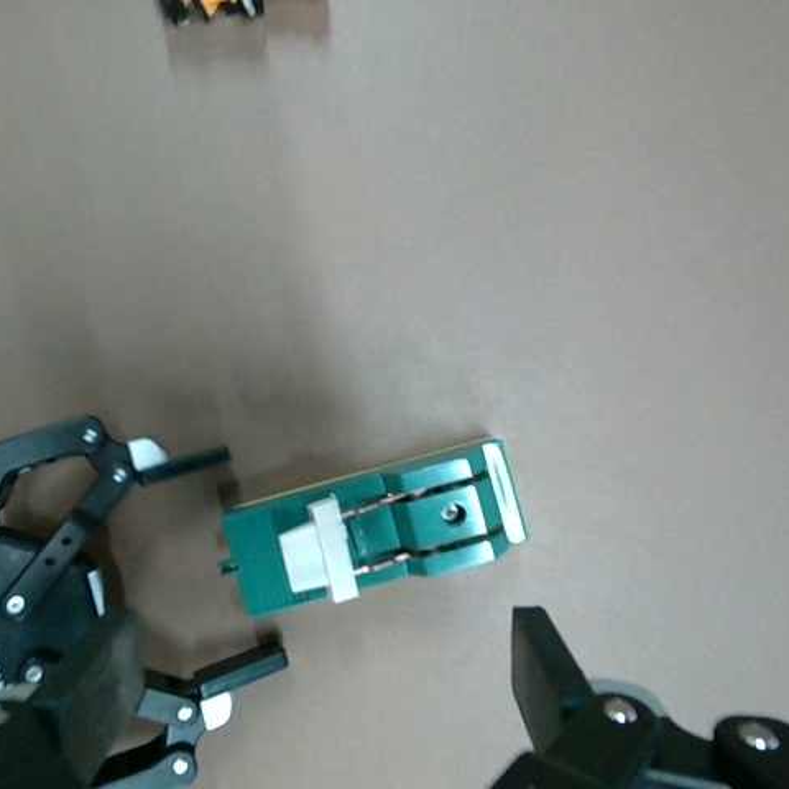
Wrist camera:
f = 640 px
- Operator check: the load switch at (370, 533) left or right of TCP?
- Right
- How far ahead of your fingertips is the load switch at (370, 533), counting only the way the gripper faces? A rough figure will do.
- 0.09 m
